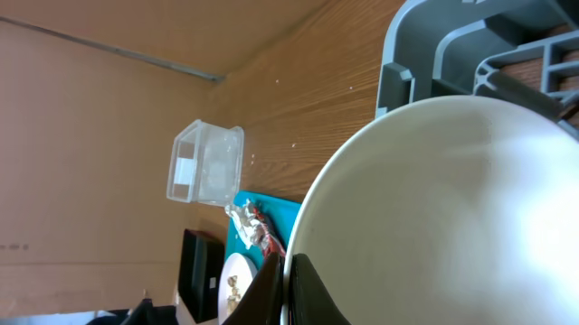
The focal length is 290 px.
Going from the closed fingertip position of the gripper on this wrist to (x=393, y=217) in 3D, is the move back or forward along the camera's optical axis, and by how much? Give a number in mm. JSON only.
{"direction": "forward", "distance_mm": 30}

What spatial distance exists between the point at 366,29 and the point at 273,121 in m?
0.244

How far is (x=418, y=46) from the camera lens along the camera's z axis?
19.2 centimetres

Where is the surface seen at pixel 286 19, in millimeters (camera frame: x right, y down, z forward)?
(-1, -255, 525)

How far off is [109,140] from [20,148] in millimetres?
211

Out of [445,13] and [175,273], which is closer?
[445,13]

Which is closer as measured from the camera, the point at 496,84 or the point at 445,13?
the point at 496,84

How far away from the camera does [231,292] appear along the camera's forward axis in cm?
58.3

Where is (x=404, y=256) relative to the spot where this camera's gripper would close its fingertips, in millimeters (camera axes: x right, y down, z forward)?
(51, 7, 32)

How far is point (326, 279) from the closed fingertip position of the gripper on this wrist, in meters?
0.025

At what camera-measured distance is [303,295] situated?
0.065 metres

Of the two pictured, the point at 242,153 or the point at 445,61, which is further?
the point at 242,153

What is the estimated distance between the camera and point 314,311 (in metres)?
0.059

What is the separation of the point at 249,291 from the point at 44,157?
39.64 inches

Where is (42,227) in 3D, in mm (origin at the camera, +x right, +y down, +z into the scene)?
(-692, 189, 821)

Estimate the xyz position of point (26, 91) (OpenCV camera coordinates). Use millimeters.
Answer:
(-708, -190, 791)

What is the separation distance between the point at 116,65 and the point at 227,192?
0.593 meters

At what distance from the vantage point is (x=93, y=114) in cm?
87.6

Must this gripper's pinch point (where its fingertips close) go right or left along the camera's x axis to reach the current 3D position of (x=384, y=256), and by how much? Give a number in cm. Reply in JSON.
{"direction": "right", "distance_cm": 4.2}

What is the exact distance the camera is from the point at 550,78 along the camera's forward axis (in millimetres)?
181

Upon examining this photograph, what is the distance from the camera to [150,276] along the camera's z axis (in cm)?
98.0

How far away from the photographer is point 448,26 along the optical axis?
187mm

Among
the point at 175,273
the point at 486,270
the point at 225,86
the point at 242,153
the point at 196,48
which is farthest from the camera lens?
the point at 175,273

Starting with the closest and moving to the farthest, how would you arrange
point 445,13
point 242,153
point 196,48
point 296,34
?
point 445,13 < point 296,34 < point 242,153 < point 196,48

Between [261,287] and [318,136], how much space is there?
359mm

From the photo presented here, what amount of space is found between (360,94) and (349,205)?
0.267 m

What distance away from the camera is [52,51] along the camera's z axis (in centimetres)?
81.7
